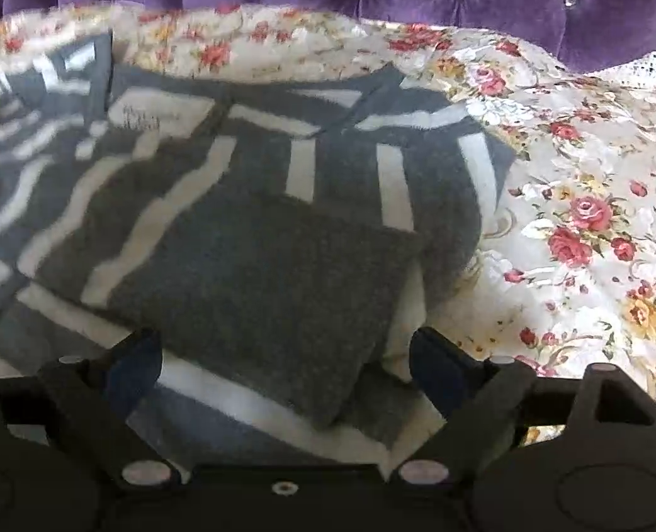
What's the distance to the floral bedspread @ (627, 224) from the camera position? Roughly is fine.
8 in

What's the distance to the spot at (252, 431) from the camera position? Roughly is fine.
5 in

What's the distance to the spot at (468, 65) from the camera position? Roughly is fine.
12 in

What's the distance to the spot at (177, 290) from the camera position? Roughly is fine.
7 in

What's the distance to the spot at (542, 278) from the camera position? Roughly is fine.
7 in

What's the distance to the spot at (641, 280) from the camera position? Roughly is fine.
7 in

